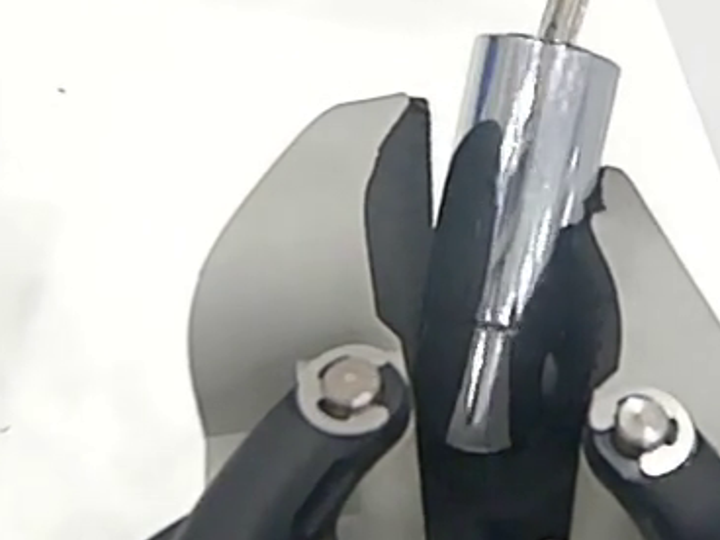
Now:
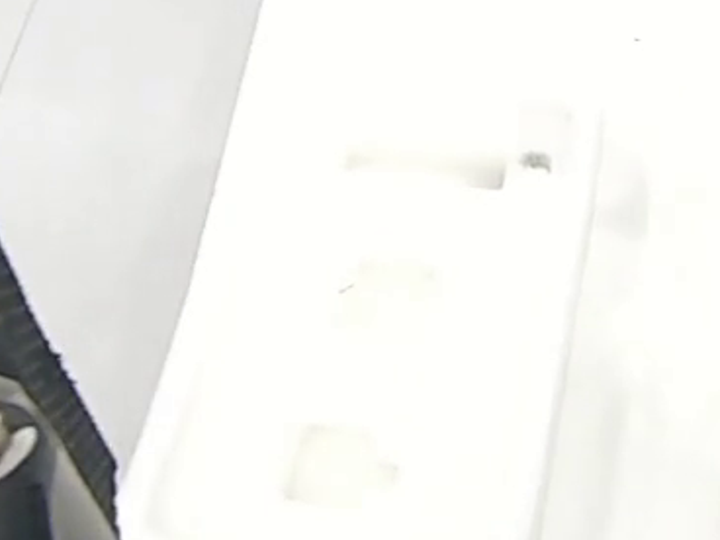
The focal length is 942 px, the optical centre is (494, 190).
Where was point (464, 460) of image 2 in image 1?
out of view
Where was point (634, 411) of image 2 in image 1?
out of view
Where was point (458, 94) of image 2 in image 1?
out of view
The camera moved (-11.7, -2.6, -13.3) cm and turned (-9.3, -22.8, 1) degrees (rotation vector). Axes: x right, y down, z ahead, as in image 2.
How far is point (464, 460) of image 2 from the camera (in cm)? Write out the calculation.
Same point in image 1: out of view, so can't triangulate
Depth: about 45.0 cm
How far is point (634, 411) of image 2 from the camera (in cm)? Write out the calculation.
Same point in image 1: out of view, so can't triangulate
Depth: about 48.8 cm
